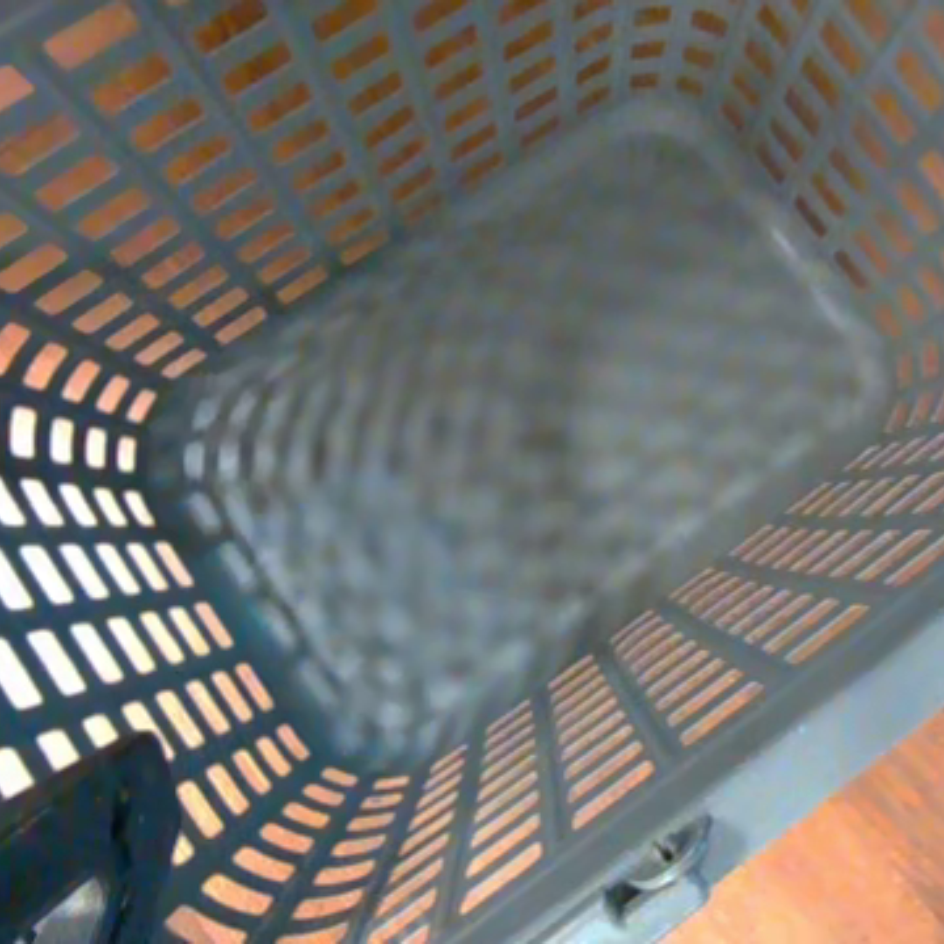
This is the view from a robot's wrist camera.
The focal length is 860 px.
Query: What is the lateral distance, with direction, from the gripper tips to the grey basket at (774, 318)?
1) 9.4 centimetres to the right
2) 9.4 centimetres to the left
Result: 1
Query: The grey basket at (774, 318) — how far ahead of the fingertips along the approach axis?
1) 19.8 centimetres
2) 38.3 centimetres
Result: 2
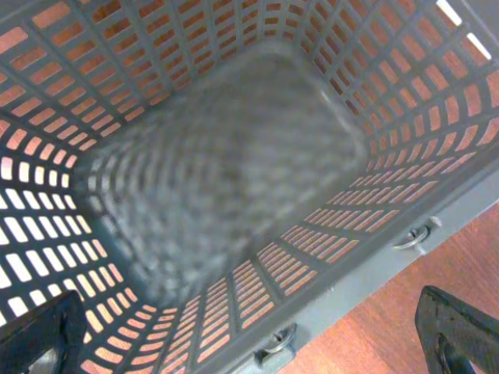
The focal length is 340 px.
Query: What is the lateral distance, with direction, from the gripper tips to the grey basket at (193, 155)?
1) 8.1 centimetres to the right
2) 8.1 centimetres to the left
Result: 2
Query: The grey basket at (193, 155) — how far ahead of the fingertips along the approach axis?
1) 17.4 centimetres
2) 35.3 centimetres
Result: 2
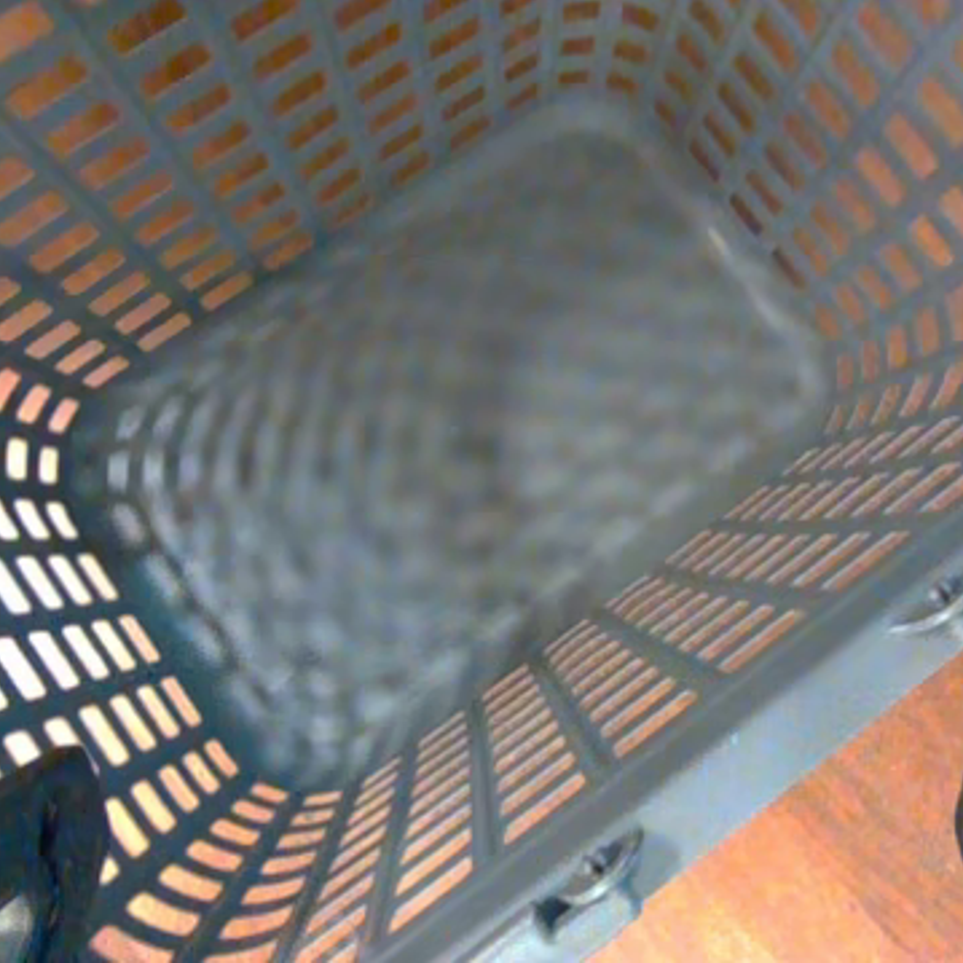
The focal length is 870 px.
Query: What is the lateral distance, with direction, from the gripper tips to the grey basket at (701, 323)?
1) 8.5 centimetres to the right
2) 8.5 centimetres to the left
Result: 1
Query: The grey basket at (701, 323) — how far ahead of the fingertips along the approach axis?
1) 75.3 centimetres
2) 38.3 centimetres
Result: 2
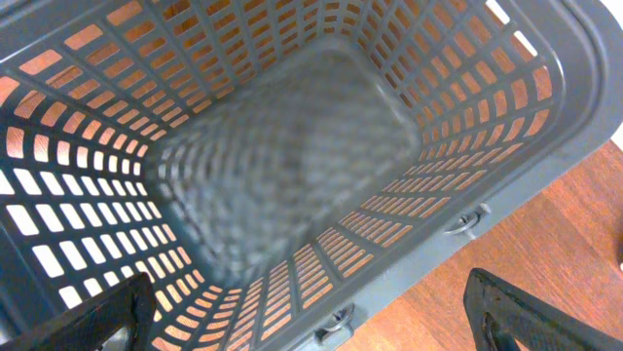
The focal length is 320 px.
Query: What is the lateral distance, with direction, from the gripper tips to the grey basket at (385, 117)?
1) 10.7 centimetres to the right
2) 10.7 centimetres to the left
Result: 1
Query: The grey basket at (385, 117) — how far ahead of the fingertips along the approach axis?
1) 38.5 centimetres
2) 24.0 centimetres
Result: 1
